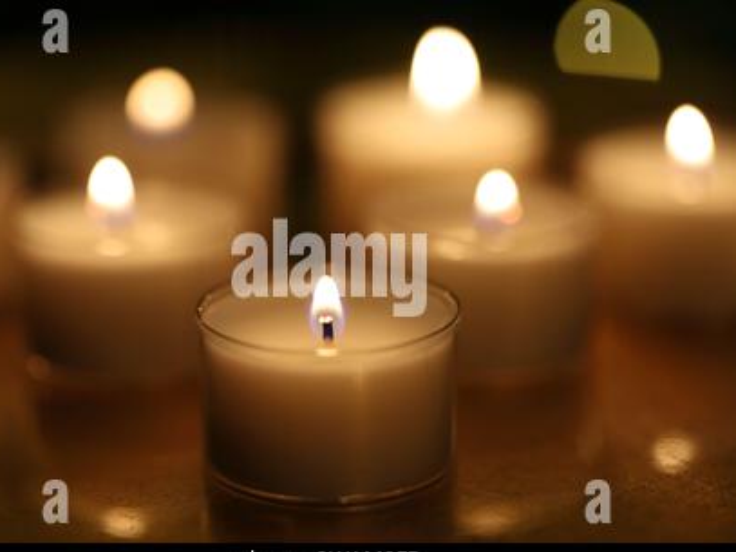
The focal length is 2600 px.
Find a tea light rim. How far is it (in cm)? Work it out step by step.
Position in the image: (342, 350)
Edges: (199, 328), (458, 324)
Size in the image = √((458 − 199)² + (328 − 324)²) = 259 px
True size ≈ 4.0 cm
Depth = focal length × true size / size in the image = 2600 × 4.0 / 259 = 40.2 cm
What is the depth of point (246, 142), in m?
0.493
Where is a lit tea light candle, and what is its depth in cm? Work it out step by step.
Position in the image: (328, 395)
Edges: (207, 386), (451, 404)
Size in the image = √((451 − 207)² + (404 − 386)²) = 245 px
True size ≈ 3.6 cm
Depth = focal length × true size / size in the image = 2600 × 3.6 / 245 = 38.2 cm
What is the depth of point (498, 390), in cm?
42.1
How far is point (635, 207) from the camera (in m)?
0.449
